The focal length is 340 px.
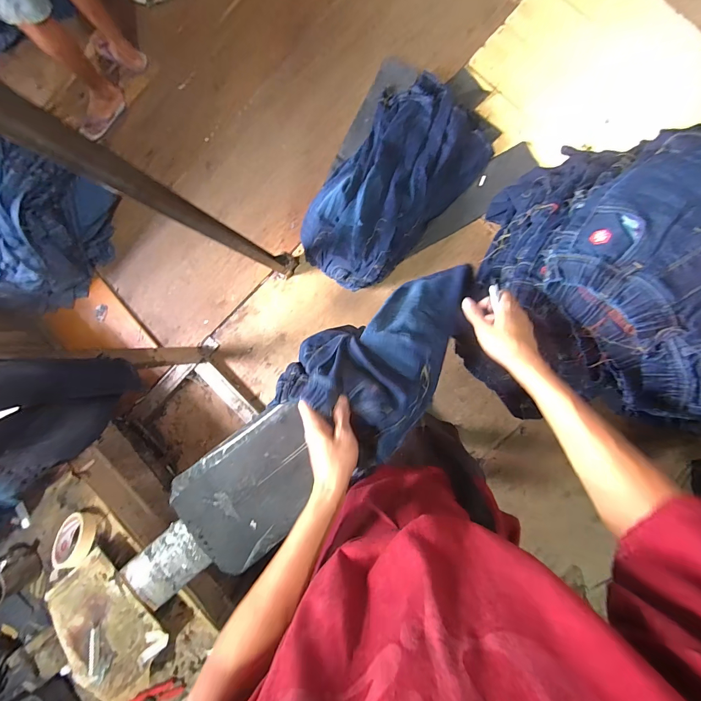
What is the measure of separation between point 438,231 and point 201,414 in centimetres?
133.6

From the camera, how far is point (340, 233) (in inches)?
50.42

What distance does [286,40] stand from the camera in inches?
59.63

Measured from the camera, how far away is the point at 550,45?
4.328 ft

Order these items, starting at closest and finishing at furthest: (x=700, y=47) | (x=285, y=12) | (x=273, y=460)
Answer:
1. (x=273, y=460)
2. (x=700, y=47)
3. (x=285, y=12)

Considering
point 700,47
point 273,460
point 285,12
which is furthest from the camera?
point 285,12

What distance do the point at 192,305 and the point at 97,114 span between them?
962 millimetres

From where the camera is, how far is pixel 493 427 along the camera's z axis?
1.471m

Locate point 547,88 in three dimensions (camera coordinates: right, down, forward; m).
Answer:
(0.798, -1.062, 1.373)

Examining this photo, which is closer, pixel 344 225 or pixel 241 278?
pixel 344 225

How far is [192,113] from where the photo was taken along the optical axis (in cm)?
155.7

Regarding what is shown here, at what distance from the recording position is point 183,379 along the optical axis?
151.4 centimetres

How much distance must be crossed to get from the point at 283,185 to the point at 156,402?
1.110 metres

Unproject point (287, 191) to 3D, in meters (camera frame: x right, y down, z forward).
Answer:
(-0.281, -0.710, 1.508)

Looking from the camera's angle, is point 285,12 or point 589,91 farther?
point 285,12

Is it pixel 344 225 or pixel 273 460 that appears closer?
pixel 273 460

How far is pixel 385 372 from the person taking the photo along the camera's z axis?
1.761 ft

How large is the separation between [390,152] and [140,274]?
1.216 meters

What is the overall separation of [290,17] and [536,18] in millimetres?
1044

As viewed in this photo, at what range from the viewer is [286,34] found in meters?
1.517

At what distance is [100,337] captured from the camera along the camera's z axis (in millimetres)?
1528

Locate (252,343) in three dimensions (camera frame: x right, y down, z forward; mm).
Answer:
(-446, -31, 1537)

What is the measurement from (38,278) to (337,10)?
1710 millimetres
